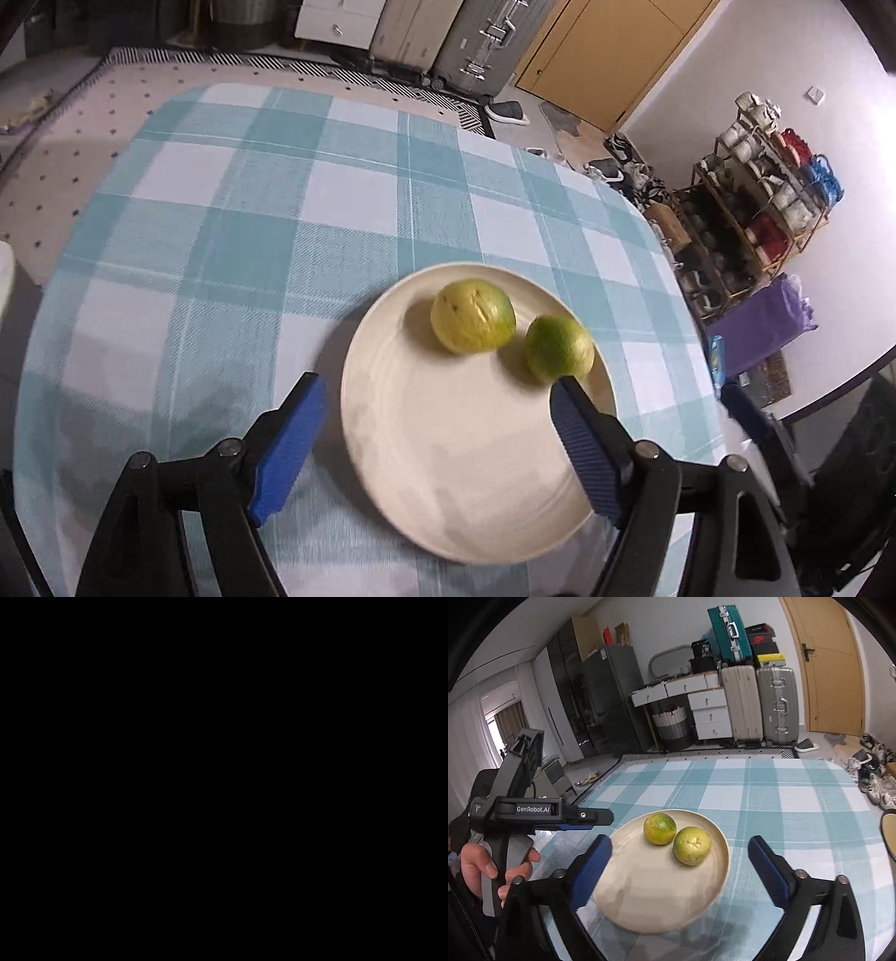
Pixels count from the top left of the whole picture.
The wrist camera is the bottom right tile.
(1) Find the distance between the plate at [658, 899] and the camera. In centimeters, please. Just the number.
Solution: 18.3
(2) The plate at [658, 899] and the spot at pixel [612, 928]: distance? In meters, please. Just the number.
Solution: 0.077
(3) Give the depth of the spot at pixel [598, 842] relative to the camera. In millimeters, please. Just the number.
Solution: 96
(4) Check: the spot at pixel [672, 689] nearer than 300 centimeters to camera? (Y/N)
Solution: Y
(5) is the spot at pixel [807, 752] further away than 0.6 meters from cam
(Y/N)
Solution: Y
